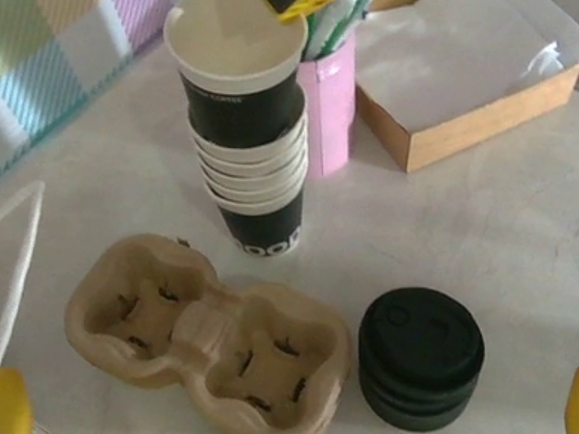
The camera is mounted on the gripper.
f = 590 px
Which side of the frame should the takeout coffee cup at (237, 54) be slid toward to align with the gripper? right
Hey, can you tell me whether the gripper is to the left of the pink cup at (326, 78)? yep
